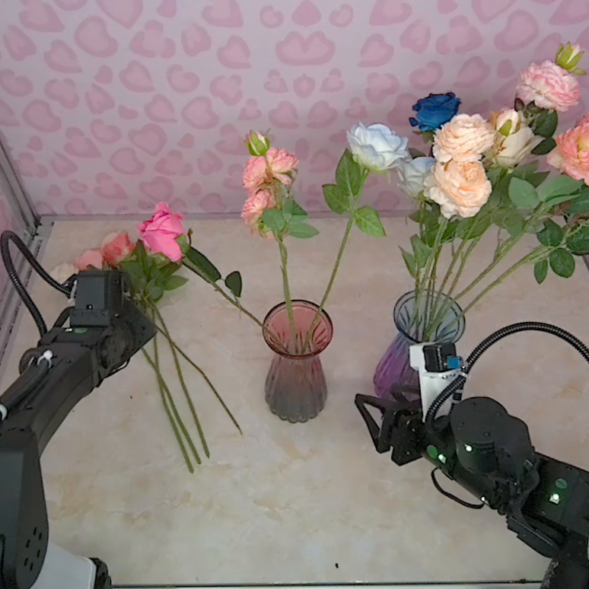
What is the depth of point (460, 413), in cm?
58.6
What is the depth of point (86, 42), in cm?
96.8
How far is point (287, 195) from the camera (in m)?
0.755
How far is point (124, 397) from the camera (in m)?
0.970
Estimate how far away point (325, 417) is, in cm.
93.8
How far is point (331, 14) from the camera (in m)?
0.940
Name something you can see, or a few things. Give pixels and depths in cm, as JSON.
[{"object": "dark blue artificial rose", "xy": [430, 112], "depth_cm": 76.1}, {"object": "peach rose stem", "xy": [459, 186], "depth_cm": 66.6}, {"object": "pink carnation double stem", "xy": [542, 87], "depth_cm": 67.6}]
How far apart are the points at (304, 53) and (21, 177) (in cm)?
63.9
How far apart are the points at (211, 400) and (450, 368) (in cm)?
44.6
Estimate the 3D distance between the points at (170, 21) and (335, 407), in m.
0.700
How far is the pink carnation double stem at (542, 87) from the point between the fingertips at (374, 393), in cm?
43.3
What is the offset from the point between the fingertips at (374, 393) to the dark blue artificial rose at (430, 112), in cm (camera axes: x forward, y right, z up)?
-0.4, 7.4, 37.6
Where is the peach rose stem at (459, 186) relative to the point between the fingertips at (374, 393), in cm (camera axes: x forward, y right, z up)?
-9.9, 8.1, 26.4
